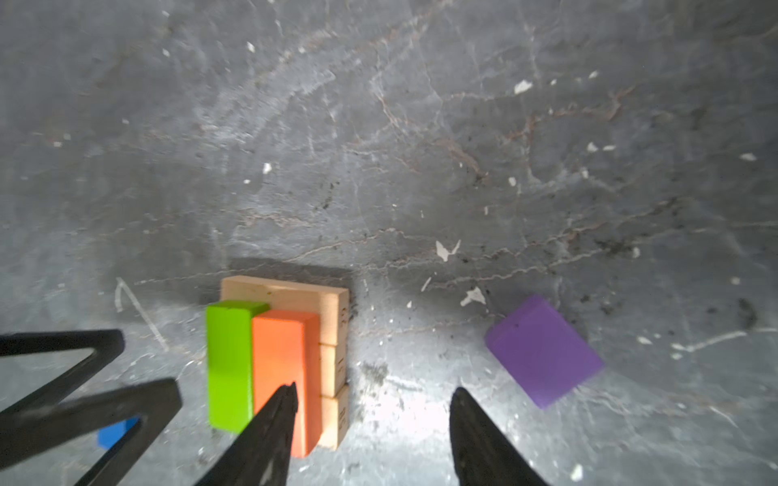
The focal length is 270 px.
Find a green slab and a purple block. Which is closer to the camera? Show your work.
Green slab: at (228, 314), depth ≈ 13.8 cm
Purple block: at (549, 360), depth ≈ 10.5 cm
Compare the depths: 10.5 < 13.8
Closer to the camera: purple block
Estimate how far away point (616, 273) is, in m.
0.110
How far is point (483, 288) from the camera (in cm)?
12.7
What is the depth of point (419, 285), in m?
0.136
